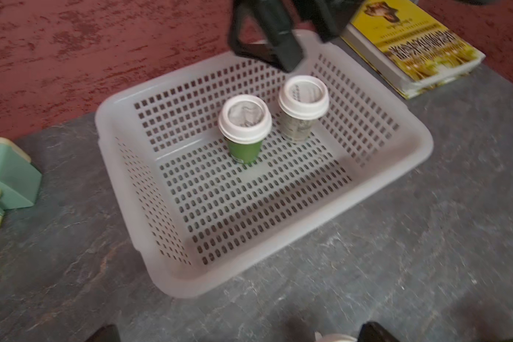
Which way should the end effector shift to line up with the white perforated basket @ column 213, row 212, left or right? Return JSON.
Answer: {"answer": "left"}
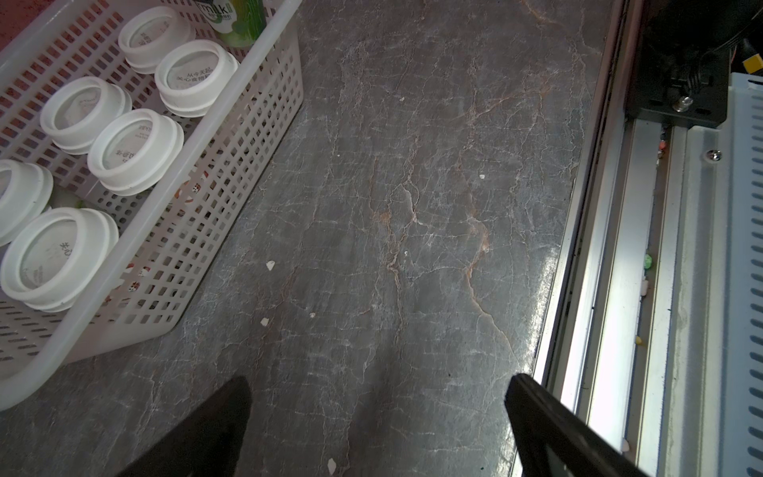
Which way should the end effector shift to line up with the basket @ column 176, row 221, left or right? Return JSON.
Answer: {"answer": "left"}
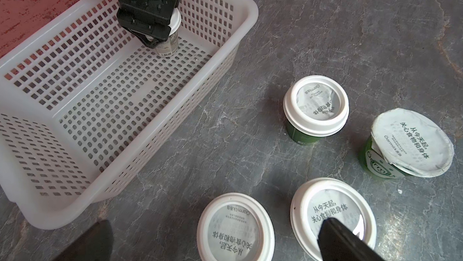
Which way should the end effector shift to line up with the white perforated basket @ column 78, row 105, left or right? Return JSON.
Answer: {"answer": "left"}
